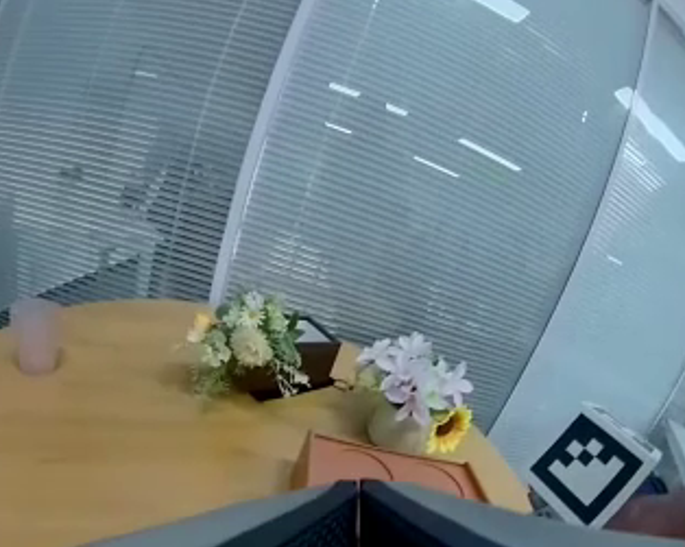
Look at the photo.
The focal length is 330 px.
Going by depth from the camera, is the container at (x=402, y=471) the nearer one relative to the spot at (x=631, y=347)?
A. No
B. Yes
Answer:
B
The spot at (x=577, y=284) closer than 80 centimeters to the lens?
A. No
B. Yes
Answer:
A
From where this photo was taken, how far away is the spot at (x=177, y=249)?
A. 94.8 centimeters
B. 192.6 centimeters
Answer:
A
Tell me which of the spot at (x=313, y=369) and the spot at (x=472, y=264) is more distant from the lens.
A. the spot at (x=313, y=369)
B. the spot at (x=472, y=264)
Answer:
B
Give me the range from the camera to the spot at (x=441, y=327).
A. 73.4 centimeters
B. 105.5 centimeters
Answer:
B
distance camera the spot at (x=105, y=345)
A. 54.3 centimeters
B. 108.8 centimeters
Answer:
A
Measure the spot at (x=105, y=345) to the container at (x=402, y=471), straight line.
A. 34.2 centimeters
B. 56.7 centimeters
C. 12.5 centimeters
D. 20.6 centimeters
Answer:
B
